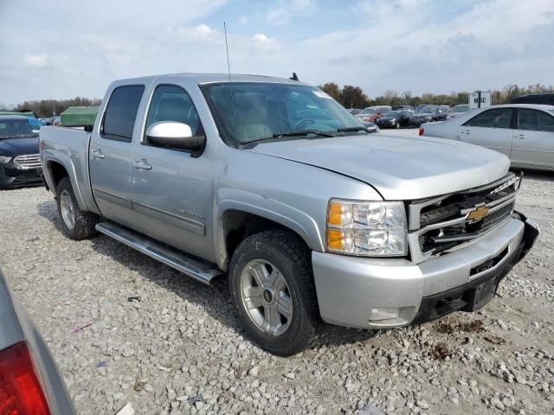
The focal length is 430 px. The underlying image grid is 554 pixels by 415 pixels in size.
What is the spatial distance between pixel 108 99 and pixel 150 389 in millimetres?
3170

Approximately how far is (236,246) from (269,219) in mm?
653

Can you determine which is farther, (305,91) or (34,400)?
(305,91)

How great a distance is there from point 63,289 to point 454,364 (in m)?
3.43

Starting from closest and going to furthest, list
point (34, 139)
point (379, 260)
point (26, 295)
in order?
1. point (379, 260)
2. point (26, 295)
3. point (34, 139)

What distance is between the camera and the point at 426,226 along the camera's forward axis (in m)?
2.37

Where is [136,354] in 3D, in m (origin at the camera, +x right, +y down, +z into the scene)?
(-0.97, 1.02, 3.00)

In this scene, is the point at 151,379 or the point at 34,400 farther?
the point at 151,379

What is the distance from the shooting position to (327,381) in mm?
2635

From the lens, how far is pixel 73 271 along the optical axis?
4539mm

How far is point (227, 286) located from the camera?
13.1 ft

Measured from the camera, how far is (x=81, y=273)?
4453mm

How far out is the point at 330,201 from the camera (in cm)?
233

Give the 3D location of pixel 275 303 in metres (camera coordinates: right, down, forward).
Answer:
(-0.01, 0.63, 2.83)

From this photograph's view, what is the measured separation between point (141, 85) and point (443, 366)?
11.4 ft

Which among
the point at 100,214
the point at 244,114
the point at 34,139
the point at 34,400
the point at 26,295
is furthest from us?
the point at 34,139

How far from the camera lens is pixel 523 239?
3125 mm

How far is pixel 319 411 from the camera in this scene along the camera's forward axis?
2.39 m

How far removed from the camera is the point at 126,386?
2672mm

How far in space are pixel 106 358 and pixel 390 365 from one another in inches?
75.1

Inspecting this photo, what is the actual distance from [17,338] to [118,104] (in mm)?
3650

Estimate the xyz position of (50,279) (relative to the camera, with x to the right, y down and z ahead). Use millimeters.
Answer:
(-2270, 725, 4340)
